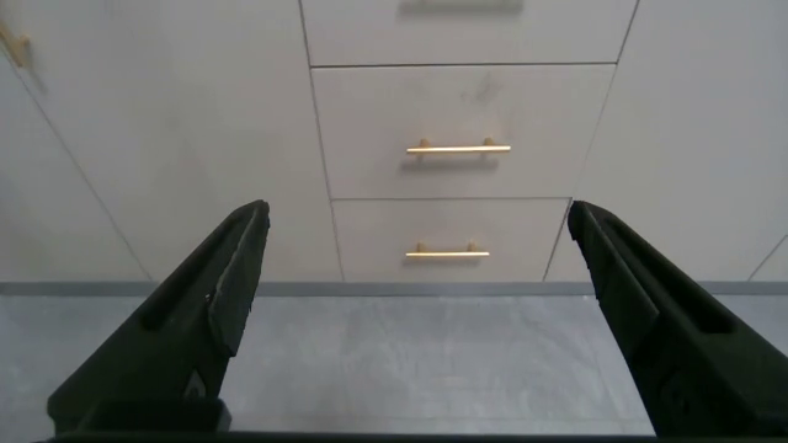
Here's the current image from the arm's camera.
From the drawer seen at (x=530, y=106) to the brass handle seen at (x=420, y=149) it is one hundred seventy-three millimetres.
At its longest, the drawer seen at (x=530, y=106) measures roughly four hundred seventeen millimetres.
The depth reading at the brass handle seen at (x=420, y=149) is six hundred twenty-nine millimetres.
